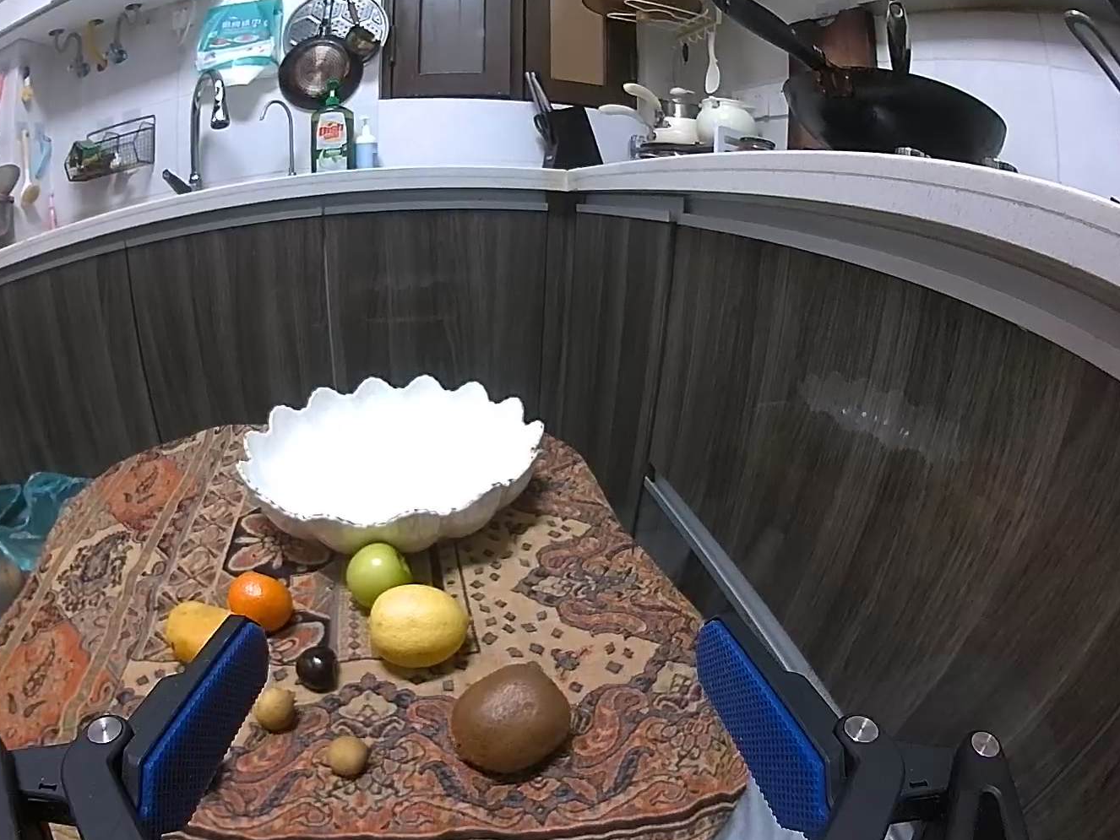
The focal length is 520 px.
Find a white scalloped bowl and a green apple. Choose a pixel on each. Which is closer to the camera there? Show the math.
White scalloped bowl: at (388, 466), depth ≈ 55.4 cm
Green apple: at (377, 573), depth ≈ 35.2 cm
Compare the depths: 35.2 < 55.4
Answer: green apple
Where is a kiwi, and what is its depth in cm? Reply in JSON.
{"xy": [510, 718], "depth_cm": 24.1}
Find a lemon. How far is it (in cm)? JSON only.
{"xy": [416, 625], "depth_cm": 29.9}
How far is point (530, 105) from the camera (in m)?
1.199
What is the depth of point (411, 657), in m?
0.301
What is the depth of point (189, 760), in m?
0.067
